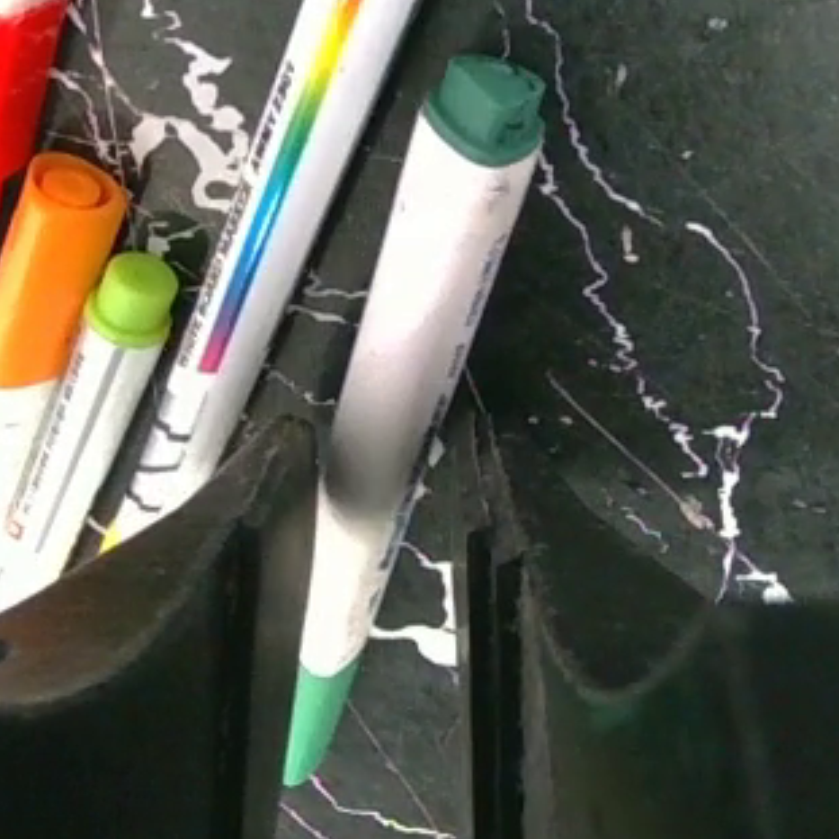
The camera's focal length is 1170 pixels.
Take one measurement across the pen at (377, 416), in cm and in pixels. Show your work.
Actual size ≈ 1.2 cm
Opposite edges: (337, 403), (432, 435)
Size in pixels = sqrt((432 - 337)^2 + (435 - 403)^2) = 100 px
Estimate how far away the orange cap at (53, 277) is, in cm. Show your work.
Actual size ≈ 1.1 cm
Opposite edges: (0, 260), (89, 290)
Size in pixels = sqrt((89 - 0)^2 + (290 - 260)^2) = 94 px
Depth = focal length * actual size / size in pixels = 1170 * 1.1 / 94 = 13.7 cm
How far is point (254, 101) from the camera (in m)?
0.132
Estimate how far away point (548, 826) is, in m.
0.061
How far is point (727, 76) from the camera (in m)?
0.119
